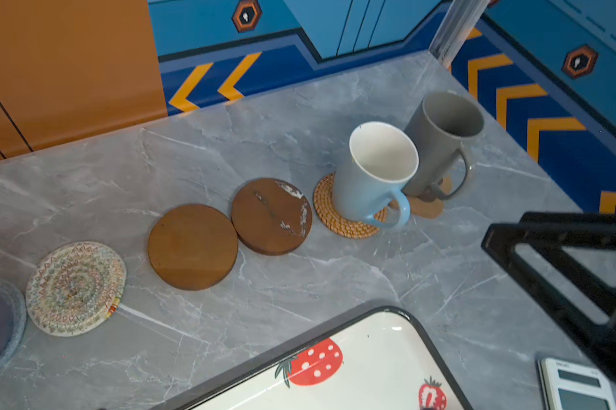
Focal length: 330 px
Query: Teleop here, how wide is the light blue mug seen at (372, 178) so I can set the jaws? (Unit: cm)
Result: 8.3 cm
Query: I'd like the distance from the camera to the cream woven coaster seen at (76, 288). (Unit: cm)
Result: 37.3 cm
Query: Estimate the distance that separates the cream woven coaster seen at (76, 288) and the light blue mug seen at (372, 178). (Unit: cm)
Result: 35.1 cm
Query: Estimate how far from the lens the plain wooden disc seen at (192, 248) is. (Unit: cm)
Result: 40.5 cm
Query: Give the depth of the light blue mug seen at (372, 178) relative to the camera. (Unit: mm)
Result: 361 mm
